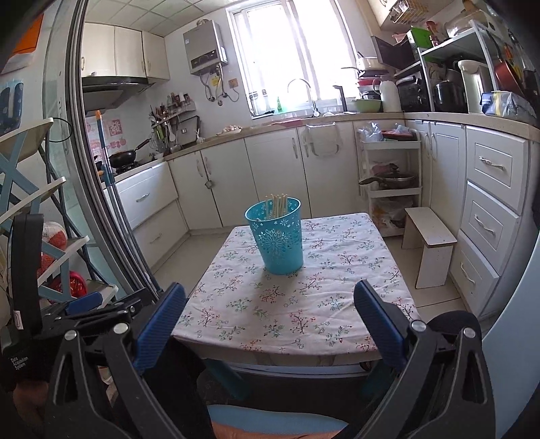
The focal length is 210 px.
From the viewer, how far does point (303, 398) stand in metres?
0.52

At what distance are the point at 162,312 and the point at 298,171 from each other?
54.68 inches

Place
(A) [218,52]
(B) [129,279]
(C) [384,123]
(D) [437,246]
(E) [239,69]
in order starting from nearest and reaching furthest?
(B) [129,279]
(D) [437,246]
(C) [384,123]
(A) [218,52]
(E) [239,69]

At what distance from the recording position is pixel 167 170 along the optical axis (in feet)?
5.06

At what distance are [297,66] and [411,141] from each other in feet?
4.22

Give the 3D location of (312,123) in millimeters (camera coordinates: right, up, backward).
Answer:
(269, 661, -1199)

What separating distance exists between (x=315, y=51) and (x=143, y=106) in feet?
6.32

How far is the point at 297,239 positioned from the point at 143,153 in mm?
2161

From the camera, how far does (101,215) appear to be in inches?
18.30

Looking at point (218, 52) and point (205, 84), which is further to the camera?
point (205, 84)

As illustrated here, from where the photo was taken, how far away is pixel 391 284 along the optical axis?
372 millimetres

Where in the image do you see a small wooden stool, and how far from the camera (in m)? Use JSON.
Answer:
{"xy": [430, 241], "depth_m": 0.686}

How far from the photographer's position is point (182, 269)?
140.6cm

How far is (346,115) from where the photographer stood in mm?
1127

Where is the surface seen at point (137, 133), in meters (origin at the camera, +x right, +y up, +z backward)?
(-1.468, 1.022, -1.773)

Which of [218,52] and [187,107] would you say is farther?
[187,107]

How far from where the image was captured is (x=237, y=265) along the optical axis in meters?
0.58

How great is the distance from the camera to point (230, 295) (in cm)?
47.1
